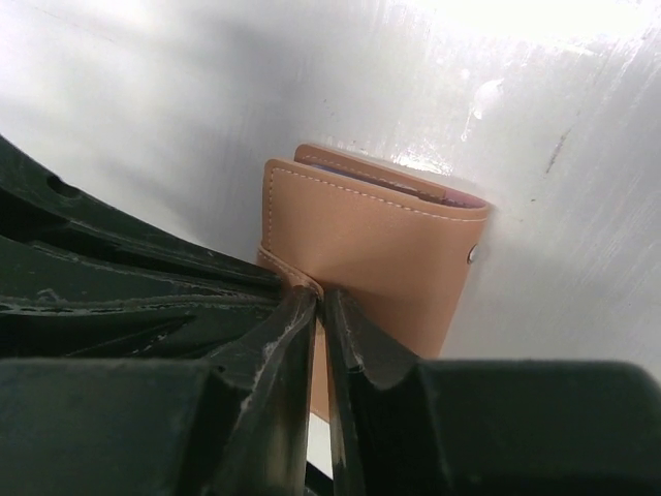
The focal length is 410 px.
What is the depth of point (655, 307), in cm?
11.7
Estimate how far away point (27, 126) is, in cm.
24.9
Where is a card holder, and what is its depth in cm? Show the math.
Pixel: (362, 226)
Edge pixels: (262, 212), (463, 282)
Size in the image = √((463 − 262)² + (282 − 212)²) = 213 px
Real size ≈ 7.7 cm
Distance from the camera = focal length × real size / size in the image = 410 × 7.7 / 213 = 14.8 cm
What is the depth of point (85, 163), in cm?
23.1
